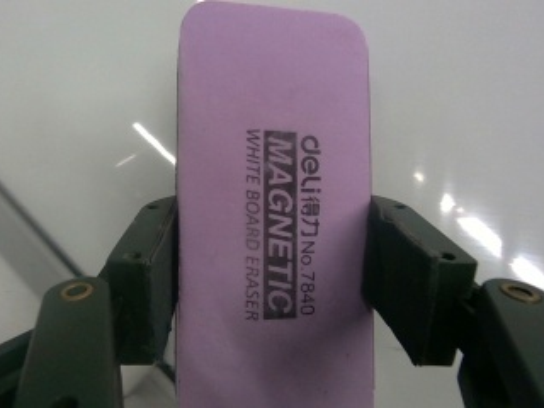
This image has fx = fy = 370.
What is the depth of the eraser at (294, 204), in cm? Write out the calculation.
True span ≈ 4.8 cm
Edges: (179, 204), (368, 204)
Span in pixels = 368 - 179 = 189 px
Distance from the camera = focal length * true span / span in pixels = 370 * 4.8 / 189 = 9.4 cm
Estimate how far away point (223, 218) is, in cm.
9.0
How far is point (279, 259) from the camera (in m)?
0.09
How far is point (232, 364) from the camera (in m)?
0.09
